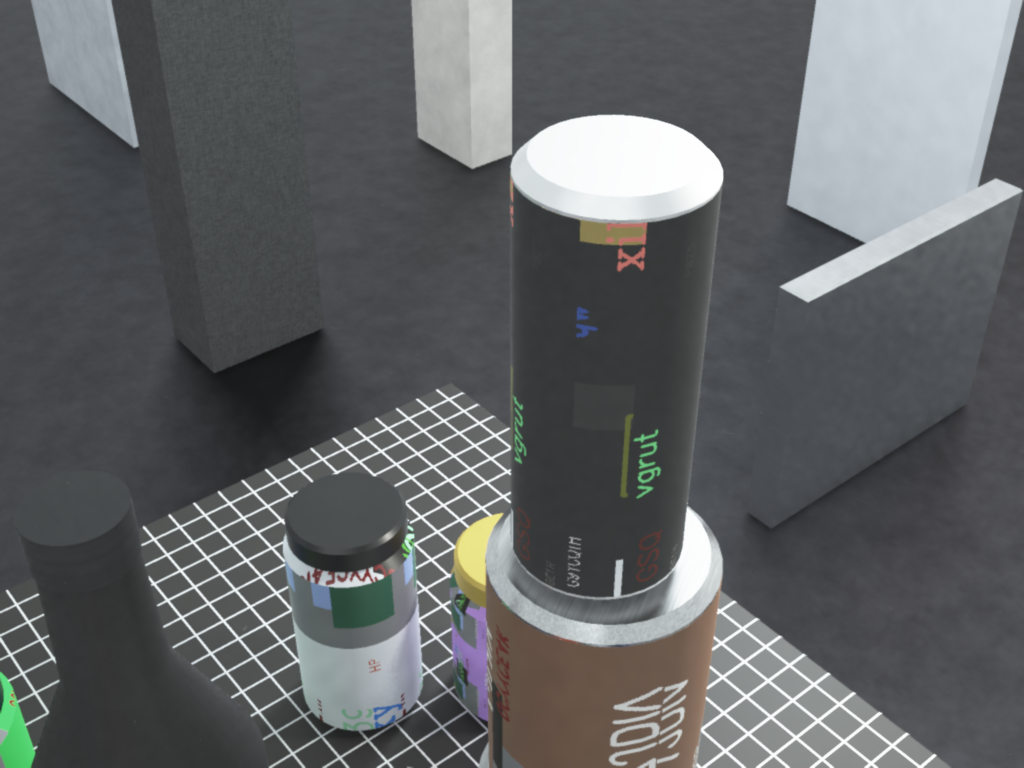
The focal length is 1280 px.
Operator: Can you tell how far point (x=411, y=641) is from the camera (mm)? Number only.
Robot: 633
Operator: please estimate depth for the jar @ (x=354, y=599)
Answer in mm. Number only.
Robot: 591
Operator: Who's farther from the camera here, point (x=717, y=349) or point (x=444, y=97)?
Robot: point (x=444, y=97)
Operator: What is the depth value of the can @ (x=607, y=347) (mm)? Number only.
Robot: 321
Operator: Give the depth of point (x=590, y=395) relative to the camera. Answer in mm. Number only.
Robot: 331
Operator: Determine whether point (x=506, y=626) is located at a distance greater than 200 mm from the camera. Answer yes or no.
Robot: Yes.
